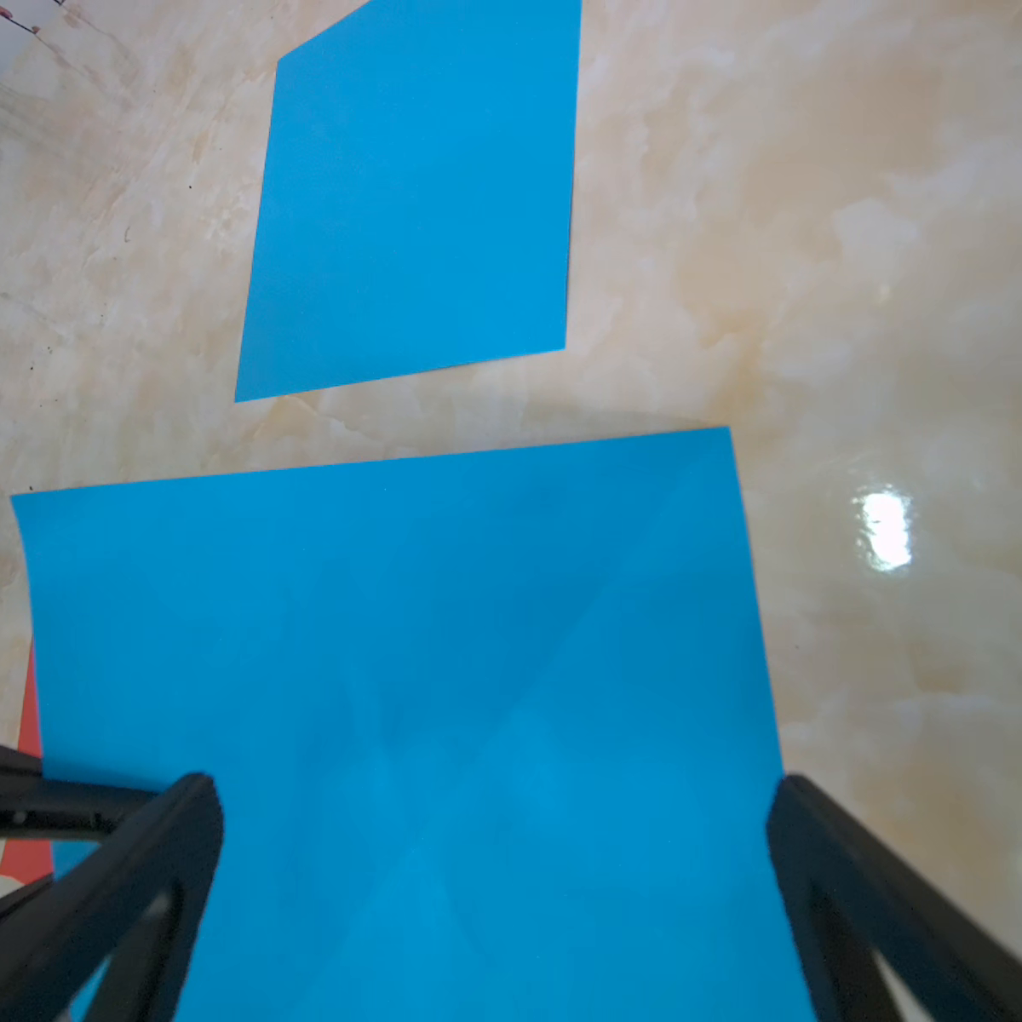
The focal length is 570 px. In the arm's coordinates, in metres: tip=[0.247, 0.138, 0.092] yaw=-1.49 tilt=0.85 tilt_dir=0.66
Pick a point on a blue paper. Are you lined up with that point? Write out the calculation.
Blue paper: at (419, 172)
Spot straight below the gripper: (632, 755)
Gap right in the picture ≈ -0.092 m
Gap up in the picture ≈ 0.213 m
Picture right, in the arm's axes = (cos(yaw), sin(yaw)) = (cos(-1.49), sin(-1.49)) = (0.081, -0.997)
Picture up, in the arm's axes = (-sin(yaw), cos(yaw)) = (0.997, 0.081)
Move = gap right × picture right + gap up × picture up = -0.092 × (0.081, -0.997) + 0.213 × (0.997, 0.081) = (0.205, 0.109) m
Target = tip + move = (0.247, 0.138) + (0.205, 0.109) = (0.452, 0.247) m
Length of the move = √(0.205² + 0.109²) = 0.232 m
Lined up (within 0.02 m)? 0.232 ≥ 0.02, so no
